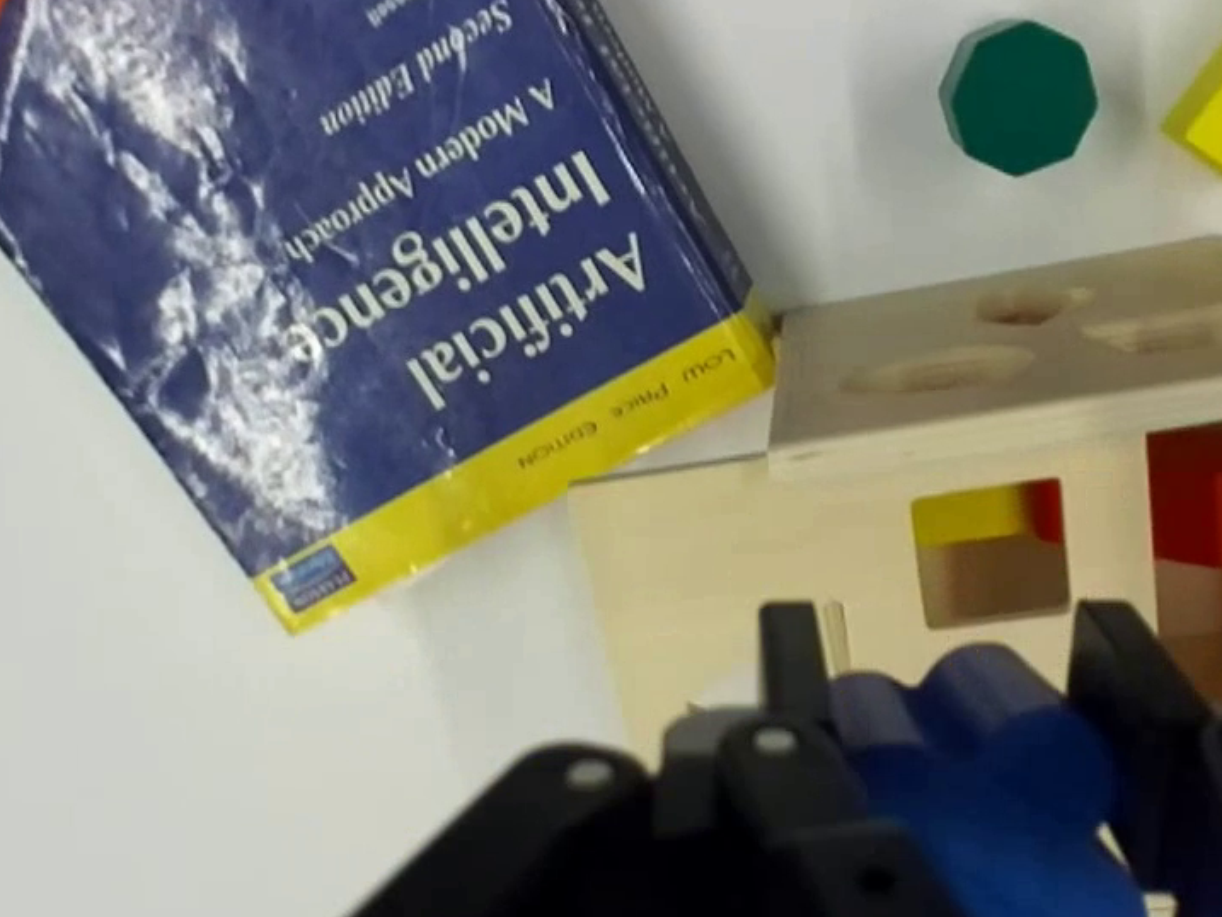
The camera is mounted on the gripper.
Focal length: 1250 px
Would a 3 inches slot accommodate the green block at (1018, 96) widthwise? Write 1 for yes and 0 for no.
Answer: 1
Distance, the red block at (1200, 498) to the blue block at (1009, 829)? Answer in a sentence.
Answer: The 3D distance between the red block at (1200, 498) and the blue block at (1009, 829) comes to 8.8 inches.
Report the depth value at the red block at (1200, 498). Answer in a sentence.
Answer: Along the camera's viewing axis, the red block at (1200, 498) is 13.6 inches out.
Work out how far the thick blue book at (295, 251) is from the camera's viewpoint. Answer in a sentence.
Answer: From where the picture was taken, the thick blue book at (295, 251) is about 14.5 inches away.
